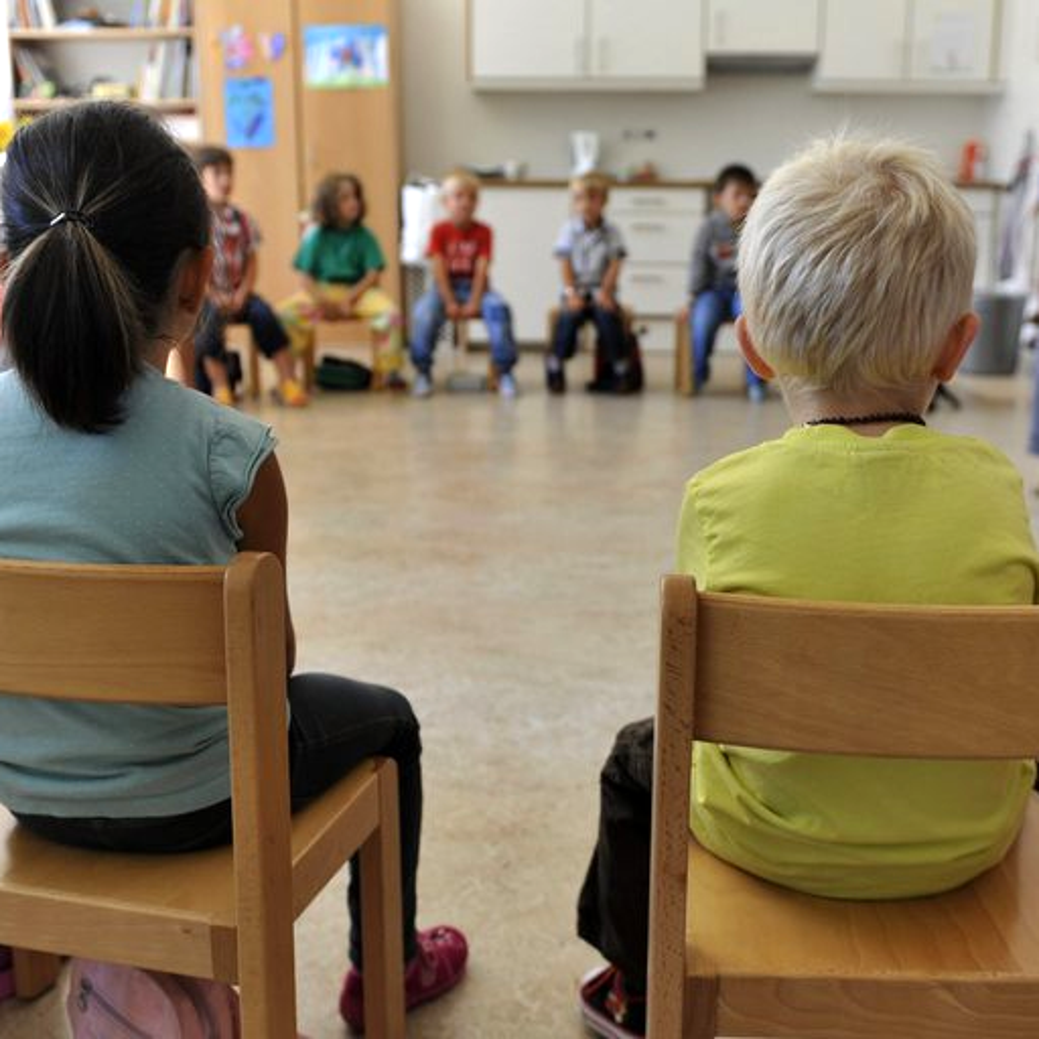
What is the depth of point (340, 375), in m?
5.809
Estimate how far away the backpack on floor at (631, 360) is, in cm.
575.8
